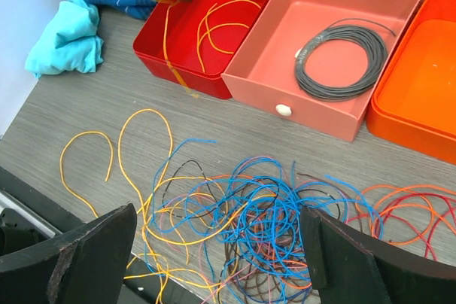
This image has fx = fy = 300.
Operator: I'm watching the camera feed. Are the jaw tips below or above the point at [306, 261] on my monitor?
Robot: Above.
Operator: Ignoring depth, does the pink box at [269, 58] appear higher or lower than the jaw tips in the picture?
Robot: Higher.
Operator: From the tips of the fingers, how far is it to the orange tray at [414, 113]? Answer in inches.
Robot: Around 13.1 in.
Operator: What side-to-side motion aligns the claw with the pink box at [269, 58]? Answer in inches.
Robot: Right 2.8 in.
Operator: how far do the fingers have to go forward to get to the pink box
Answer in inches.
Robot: Around 13.7 in.
